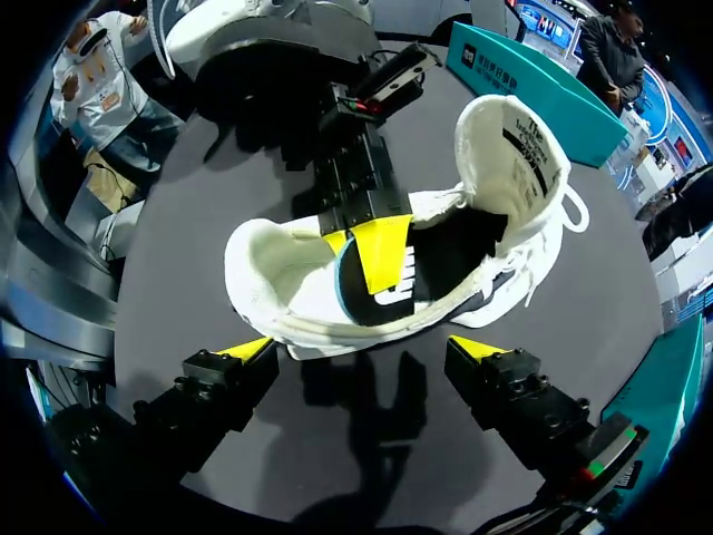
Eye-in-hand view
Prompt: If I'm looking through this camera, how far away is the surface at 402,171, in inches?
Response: 10.2in

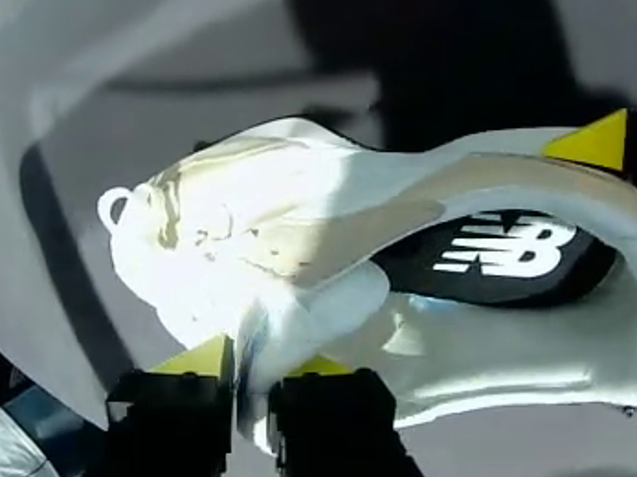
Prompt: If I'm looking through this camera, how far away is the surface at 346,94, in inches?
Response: 7.5in

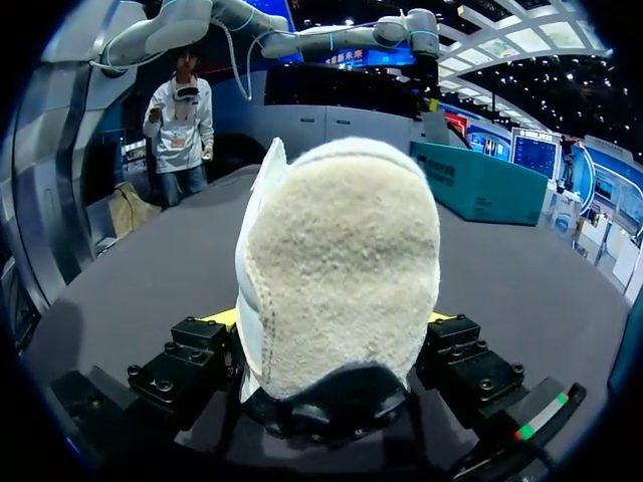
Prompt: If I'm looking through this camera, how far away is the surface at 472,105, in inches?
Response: 148.5in

